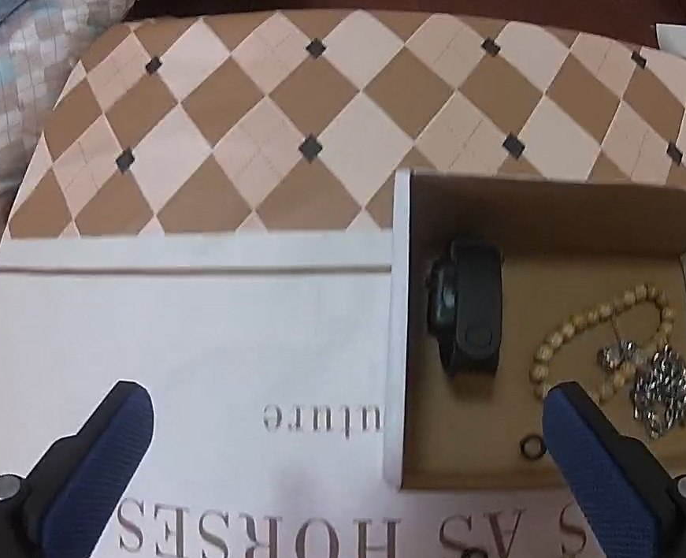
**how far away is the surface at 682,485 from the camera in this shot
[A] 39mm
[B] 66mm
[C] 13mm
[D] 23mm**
B

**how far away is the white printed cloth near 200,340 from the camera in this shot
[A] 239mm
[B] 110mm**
A

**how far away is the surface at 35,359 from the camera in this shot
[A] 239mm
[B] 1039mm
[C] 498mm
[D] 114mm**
A

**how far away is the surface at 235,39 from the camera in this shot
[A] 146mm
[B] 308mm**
B

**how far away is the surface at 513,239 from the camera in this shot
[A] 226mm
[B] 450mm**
A

